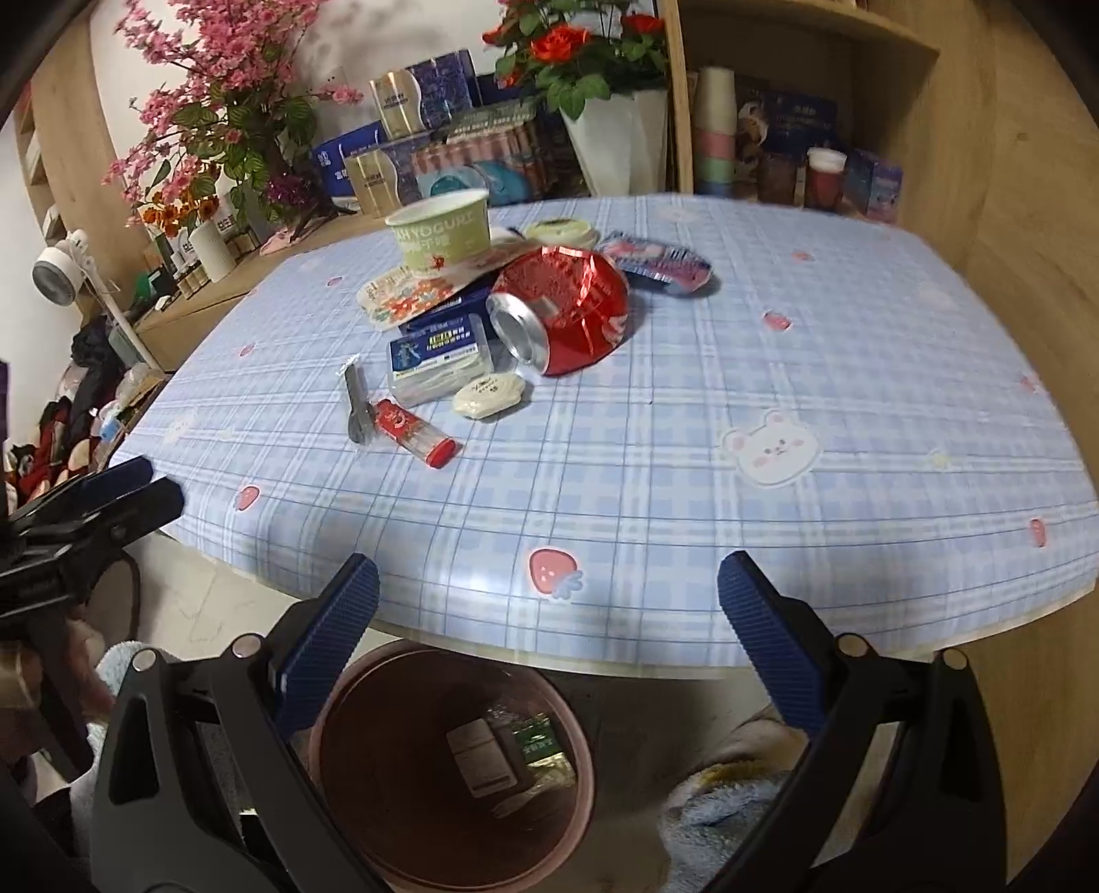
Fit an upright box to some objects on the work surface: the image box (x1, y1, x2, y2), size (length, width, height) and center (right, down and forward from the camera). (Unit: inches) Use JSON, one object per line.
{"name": "white oval packet", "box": [452, 372, 525, 420], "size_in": [1.9, 1.2, 0.6], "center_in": [-1.6, -1.3, 11.4]}

